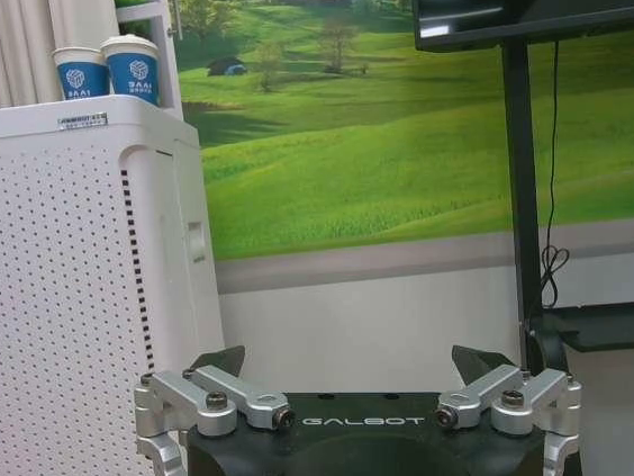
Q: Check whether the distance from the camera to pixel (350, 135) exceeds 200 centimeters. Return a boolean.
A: False
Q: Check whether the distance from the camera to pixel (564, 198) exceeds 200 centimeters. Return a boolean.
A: False
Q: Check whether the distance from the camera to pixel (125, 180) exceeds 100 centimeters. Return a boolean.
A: False
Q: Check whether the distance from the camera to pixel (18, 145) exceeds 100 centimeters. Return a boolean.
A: False
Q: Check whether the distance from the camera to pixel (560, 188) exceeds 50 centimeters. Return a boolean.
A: True
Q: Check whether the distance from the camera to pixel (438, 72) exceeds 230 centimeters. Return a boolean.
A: False
